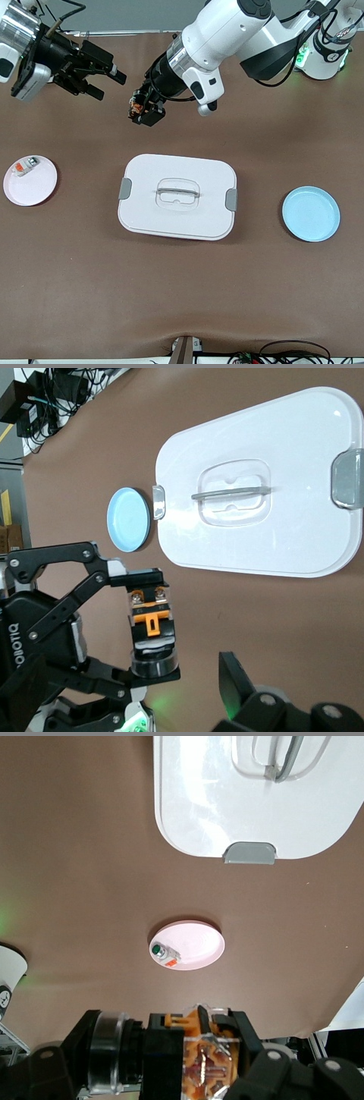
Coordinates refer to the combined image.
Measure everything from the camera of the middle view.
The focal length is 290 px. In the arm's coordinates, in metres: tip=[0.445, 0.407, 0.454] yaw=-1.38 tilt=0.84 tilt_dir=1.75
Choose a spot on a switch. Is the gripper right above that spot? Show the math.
Switch: at (150, 629)
Where the gripper would land: (352, 565)
Gap right in the picture: about -0.019 m
Gap up in the picture: about 0.003 m
Picture right, in the arm's axes = (cos(yaw), sin(yaw)) = (cos(-1.38), sin(-1.38)) = (0.190, -0.982)
Picture up, in the arm's axes = (-sin(yaw), cos(yaw)) = (0.982, 0.190)
Move = gap right * picture right + gap up * picture up = -0.019 * (0.190, -0.982) + 0.003 * (0.982, 0.190) = (-0.001, 0.019) m
Target = tip + move = (0.445, 0.407) + (-0.001, 0.019) = (0.444, 0.426) m
Distance to move = sqrt((-0.001)^2 + 0.019^2) = 0.019 m
Lined up (within 0.02 m)? 0.019 < 0.02, so yes
